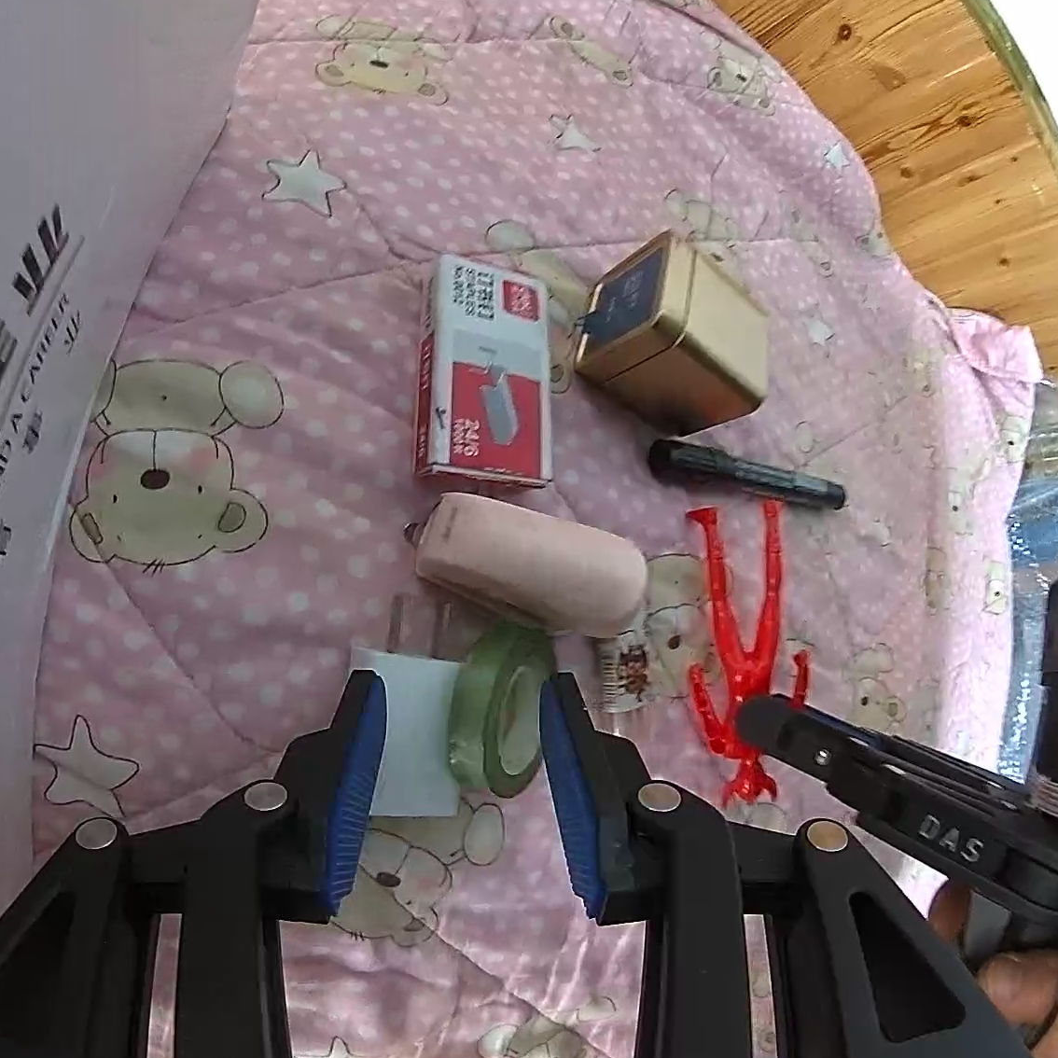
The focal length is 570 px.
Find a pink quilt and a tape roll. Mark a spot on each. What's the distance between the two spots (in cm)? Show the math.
Pink quilt: pixel (510, 85), depth ≈ 19.7 cm
Tape roll: pixel (495, 696), depth ≈ 14.3 cm
Gap in the image plane ≈ 24.3 cm
Depth gap = 19.7 − 14.3 = 5.4 cm
Total distance = √(gap in the image plane² + depth gap²) = √(24.3² + 5.4²) = 24.9 cm
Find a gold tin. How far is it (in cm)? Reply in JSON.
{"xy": [672, 334], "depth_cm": 15.7}
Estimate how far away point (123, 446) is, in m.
0.130
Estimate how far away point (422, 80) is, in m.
0.179
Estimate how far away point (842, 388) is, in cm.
28.0
